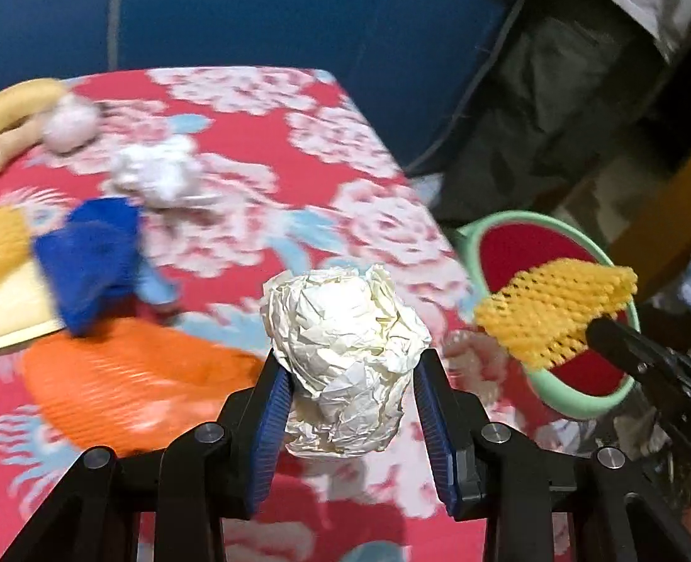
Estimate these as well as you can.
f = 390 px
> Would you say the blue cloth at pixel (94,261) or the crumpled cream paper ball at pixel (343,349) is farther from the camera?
The blue cloth.
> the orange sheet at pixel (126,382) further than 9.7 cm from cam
Yes.
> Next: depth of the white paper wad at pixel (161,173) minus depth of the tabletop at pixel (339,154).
-13.1 cm.
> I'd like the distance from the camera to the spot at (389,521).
17.7 cm.
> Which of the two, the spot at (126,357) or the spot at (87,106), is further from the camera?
The spot at (87,106).
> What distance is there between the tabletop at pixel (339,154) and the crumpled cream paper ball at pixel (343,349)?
27.3 cm.
